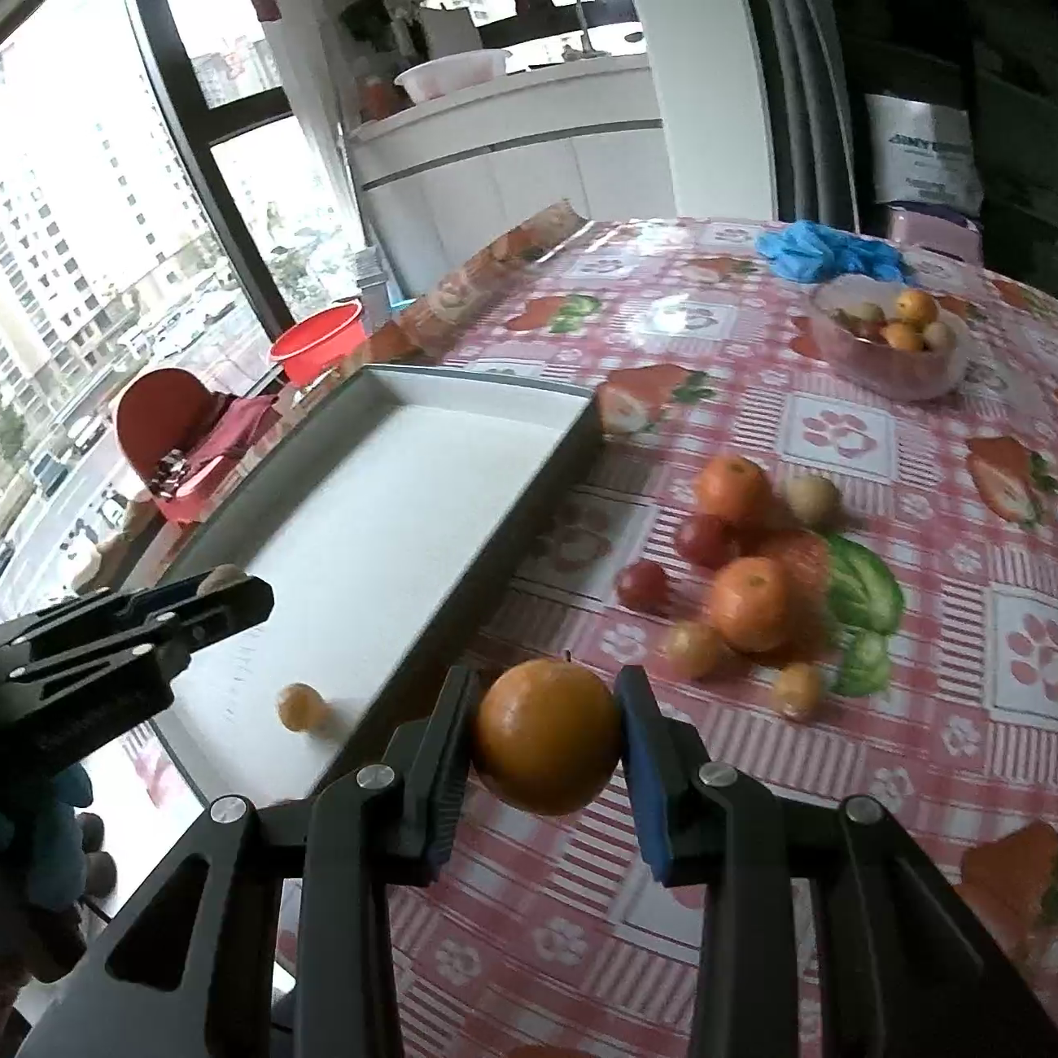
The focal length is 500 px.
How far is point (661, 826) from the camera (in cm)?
6.9
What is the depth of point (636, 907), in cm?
14.5
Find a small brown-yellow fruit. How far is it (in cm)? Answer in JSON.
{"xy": [797, 692], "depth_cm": 16.6}
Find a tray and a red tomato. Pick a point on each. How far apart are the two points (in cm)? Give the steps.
Tray: at (391, 519), depth ≈ 29.4 cm
Red tomato: at (702, 538), depth ≈ 22.0 cm
Offset in the image plane ≈ 16.5 cm
Depth offset = 29.4 − 22.0 = 7.4 cm
Straight-line distance = √(offset in the image plane² + depth offset²) = √(16.5² + 7.4²) = 18.1 cm
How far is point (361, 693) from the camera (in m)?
0.22
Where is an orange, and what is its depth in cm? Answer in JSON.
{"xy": [752, 592], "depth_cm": 17.9}
